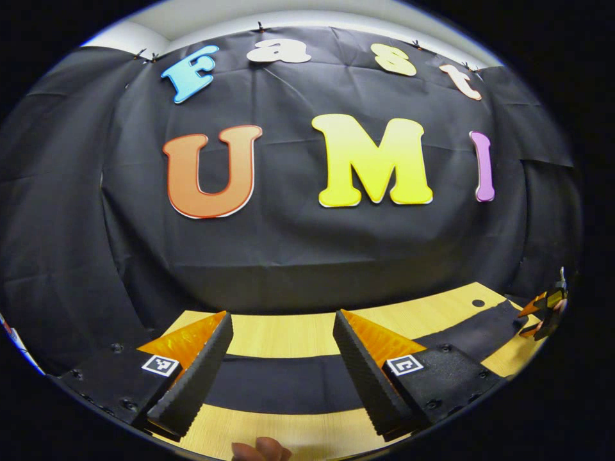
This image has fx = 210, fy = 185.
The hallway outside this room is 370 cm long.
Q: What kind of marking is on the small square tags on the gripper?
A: Black-and-white square marker patterns
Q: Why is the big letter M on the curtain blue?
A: The big M isn't blue; it's yellow.
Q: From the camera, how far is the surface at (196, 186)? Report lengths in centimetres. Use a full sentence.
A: The surface at (196, 186) is at a depth of 49.1 centimeters.
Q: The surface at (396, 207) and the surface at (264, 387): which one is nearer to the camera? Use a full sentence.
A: Of the surface at (396, 207) and the surface at (264, 387), nearest the camera position is the surface at (264, 387).
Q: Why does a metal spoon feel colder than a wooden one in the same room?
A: Metal conducts heat away from your hand faster than wood does, so it feels colder even at the same temperature.
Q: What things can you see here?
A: I can see colorful letters on a black curtain, a light wooden table with a dark strip across it, two gripper fingers with orange parts and square markers, and some fingertips at the bottom edge.
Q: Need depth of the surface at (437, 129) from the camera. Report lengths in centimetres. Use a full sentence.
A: The surface at (437, 129) is at a depth of 49.0 centimeters.
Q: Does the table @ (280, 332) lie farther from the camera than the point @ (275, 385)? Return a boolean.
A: true
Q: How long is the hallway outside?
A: The hallway outside is 370 cm long.
